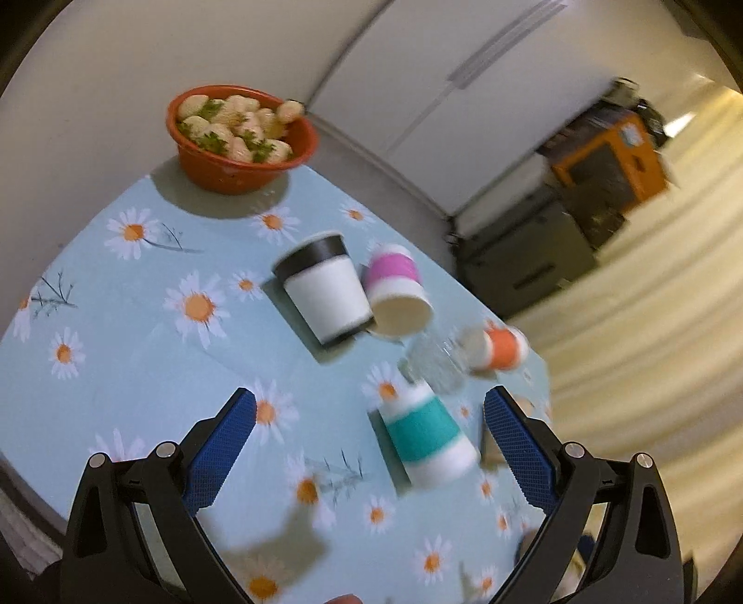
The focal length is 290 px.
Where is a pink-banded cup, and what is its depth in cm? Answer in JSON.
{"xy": [397, 295], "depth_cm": 27.2}
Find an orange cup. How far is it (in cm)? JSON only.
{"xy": [499, 349], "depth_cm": 37.1}
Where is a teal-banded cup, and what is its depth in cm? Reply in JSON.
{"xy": [427, 439], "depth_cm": 22.9}
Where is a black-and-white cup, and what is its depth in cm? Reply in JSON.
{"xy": [325, 295], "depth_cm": 23.8}
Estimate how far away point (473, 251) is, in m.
1.304
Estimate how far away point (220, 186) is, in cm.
25.7
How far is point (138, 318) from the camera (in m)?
0.176
